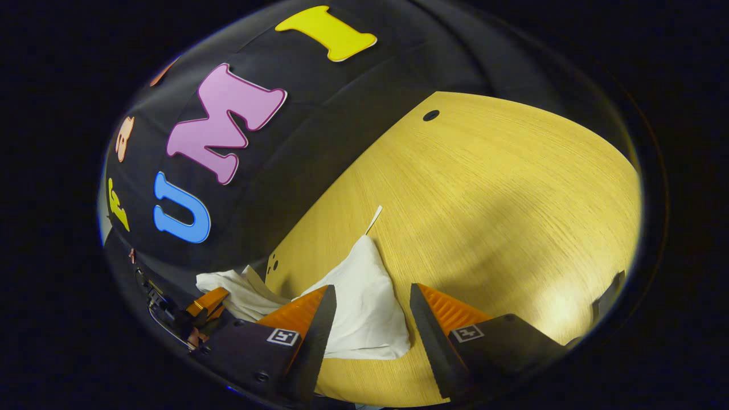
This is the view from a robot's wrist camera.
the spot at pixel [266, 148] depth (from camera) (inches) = 18.2
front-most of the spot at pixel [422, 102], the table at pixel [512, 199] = table at pixel [512, 199]
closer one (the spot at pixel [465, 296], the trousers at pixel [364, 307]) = spot at pixel [465, 296]
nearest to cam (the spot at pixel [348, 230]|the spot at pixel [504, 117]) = spot at pixel [504, 117]
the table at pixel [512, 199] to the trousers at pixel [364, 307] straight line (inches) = 10.4
